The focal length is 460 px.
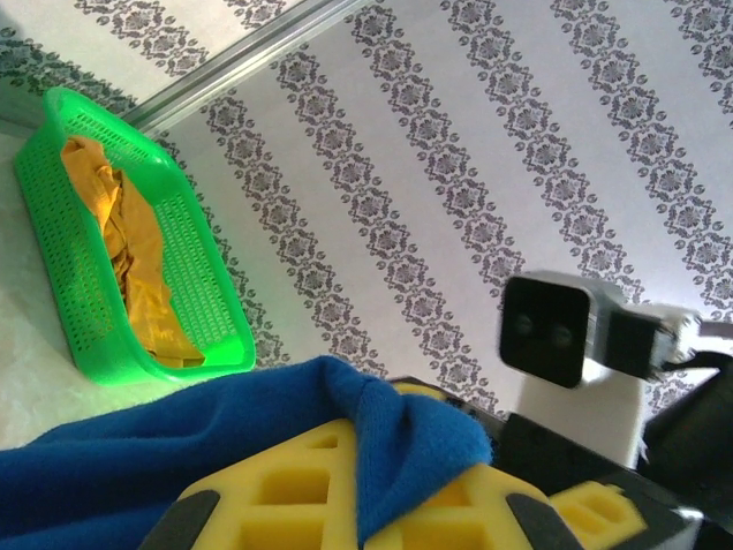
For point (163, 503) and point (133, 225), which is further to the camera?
point (133, 225)

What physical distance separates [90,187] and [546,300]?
440 millimetres

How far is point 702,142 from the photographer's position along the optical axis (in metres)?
0.65

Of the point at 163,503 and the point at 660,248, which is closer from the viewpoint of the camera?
the point at 163,503

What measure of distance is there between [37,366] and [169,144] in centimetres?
43.7

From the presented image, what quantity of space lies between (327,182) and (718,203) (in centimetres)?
57.0

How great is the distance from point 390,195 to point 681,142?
0.42 meters

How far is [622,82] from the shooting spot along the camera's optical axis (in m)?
0.66

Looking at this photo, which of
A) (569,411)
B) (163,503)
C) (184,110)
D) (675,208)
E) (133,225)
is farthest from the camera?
(184,110)

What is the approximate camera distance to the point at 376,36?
2.261ft

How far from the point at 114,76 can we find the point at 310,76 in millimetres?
277

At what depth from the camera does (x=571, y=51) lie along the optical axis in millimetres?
661

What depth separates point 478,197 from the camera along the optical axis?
692mm

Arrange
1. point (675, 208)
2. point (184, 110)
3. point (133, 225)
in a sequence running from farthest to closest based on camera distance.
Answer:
1. point (184, 110)
2. point (675, 208)
3. point (133, 225)

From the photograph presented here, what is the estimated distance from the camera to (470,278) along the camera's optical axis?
2.304 feet

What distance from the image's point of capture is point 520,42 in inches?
26.30

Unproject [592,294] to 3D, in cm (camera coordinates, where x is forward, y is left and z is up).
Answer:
(17.3, -8.6, -0.7)

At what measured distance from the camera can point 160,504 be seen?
97 millimetres

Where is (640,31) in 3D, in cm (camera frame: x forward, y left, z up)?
(64.8, -38.9, 34.6)

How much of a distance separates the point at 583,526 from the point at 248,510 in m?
0.10

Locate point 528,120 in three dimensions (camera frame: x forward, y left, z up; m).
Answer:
(0.675, -0.240, 0.229)

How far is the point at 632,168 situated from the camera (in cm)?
66.3
